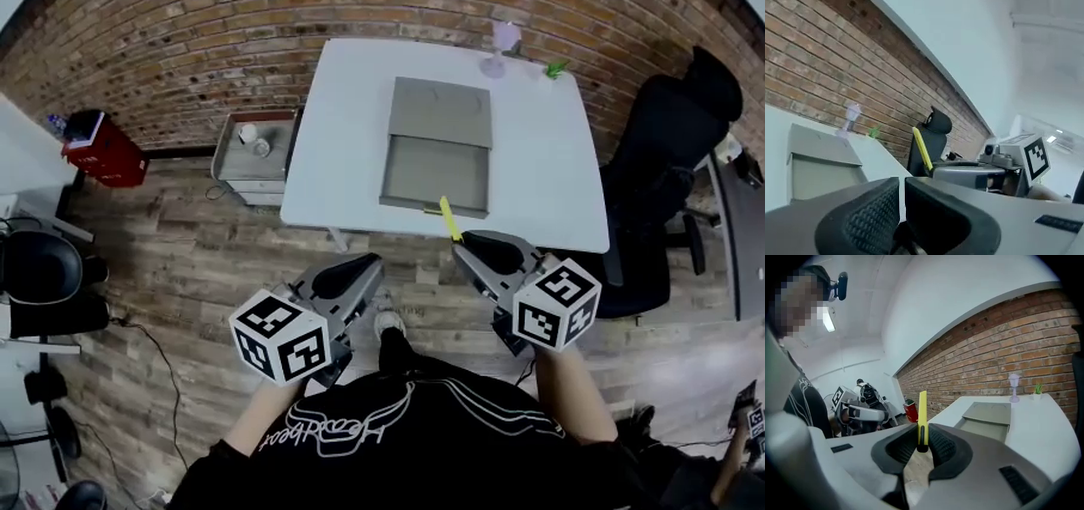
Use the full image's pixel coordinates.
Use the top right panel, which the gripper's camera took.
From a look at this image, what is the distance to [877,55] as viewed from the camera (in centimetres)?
71.2

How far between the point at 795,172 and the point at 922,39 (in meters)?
0.808

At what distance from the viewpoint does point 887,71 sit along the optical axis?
2.630ft

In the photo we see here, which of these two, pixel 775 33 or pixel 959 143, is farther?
pixel 959 143

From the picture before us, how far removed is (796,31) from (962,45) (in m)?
1.046

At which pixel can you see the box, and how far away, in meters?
(821, 171), 0.356 meters

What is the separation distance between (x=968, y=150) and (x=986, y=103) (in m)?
1.001

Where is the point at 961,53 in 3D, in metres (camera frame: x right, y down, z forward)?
(0.288, -0.544, 1.017)

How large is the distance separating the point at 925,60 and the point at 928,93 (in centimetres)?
26.7

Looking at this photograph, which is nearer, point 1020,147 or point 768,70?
point 1020,147

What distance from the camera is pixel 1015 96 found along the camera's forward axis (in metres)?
2.956

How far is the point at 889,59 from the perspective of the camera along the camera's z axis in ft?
2.551

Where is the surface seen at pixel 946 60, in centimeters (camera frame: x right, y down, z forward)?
(15.8, -44.8, 93.3)

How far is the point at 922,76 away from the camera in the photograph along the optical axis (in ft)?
3.349

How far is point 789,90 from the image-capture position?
472 millimetres

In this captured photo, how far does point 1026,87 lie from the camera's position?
9.381ft

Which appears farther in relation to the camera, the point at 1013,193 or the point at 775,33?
the point at 775,33

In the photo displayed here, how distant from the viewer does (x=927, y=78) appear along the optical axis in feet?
3.521
